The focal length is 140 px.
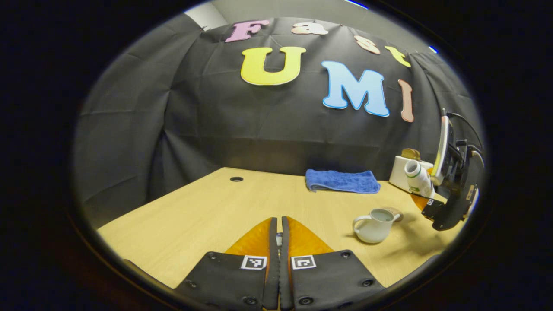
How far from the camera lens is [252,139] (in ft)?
2.14

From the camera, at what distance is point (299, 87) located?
586mm

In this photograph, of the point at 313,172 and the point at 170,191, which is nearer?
the point at 313,172

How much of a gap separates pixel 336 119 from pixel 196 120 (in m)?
0.72

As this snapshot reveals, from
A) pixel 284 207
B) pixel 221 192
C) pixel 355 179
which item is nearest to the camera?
pixel 284 207

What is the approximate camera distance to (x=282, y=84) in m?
0.59

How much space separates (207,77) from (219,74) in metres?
0.08

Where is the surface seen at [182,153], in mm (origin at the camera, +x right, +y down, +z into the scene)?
(-548, -23, 657)

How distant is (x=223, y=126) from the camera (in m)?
0.64

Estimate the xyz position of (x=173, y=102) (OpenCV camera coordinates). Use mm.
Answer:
(-648, -389, 606)

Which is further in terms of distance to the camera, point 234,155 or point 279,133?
point 234,155

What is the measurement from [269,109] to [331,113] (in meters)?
0.30

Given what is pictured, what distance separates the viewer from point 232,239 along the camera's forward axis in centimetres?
22.6

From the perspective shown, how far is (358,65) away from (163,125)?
1.25 meters

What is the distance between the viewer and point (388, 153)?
1.848 feet

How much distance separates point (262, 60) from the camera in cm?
55.8

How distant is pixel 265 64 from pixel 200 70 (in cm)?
40.2

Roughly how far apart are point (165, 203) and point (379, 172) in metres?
0.95

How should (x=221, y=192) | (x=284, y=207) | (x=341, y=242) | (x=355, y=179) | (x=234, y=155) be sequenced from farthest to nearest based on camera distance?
1. (x=234, y=155)
2. (x=355, y=179)
3. (x=221, y=192)
4. (x=284, y=207)
5. (x=341, y=242)

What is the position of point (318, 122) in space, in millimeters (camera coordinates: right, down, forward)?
(196, -187, 606)

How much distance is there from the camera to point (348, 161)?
0.62 meters

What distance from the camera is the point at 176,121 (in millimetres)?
625

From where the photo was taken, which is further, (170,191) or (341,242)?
(170,191)
